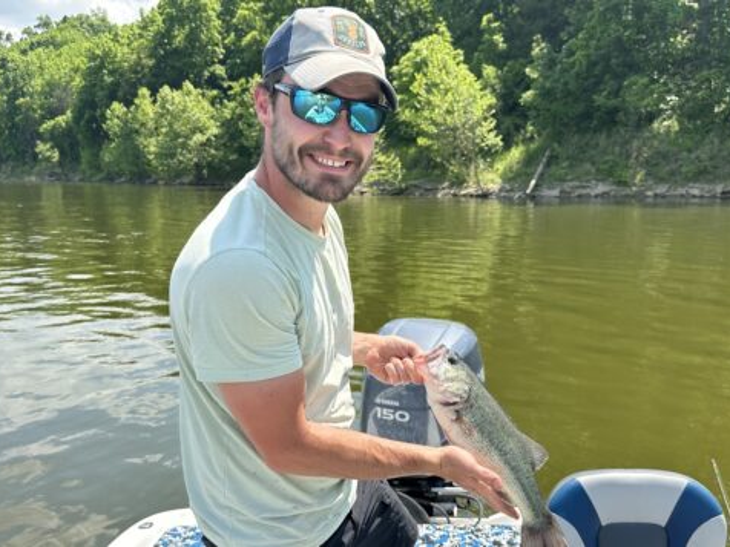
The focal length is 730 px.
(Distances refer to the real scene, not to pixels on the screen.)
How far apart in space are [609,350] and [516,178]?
41.9 metres

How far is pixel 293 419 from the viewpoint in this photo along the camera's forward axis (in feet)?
6.86

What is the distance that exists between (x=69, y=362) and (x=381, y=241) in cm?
1469

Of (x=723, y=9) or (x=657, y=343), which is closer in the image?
(x=657, y=343)

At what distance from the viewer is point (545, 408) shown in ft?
28.8

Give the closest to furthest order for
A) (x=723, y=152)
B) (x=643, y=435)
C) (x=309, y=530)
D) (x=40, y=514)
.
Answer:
(x=309, y=530), (x=40, y=514), (x=643, y=435), (x=723, y=152)

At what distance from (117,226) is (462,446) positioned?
29961mm

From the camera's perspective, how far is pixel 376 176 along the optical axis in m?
57.4

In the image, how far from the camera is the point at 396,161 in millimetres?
57446

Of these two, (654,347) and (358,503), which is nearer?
(358,503)

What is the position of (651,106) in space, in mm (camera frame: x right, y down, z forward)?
(19360, -11311, 48371)

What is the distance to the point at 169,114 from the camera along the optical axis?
241ft

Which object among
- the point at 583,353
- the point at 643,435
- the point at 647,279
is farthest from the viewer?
the point at 647,279

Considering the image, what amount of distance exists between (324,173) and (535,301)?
12.7 metres

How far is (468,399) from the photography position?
2.65m

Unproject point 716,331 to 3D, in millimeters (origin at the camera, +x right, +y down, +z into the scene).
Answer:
(5856, 970, 11844)

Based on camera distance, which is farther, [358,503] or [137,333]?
[137,333]

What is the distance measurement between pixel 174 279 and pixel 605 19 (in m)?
54.9

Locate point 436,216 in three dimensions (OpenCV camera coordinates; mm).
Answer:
(3373, -2672, 34133)

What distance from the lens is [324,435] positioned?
7.14ft

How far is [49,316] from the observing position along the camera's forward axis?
1362 cm

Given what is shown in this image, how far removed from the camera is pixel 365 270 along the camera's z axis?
18330 mm

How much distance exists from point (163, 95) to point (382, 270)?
6294 centimetres
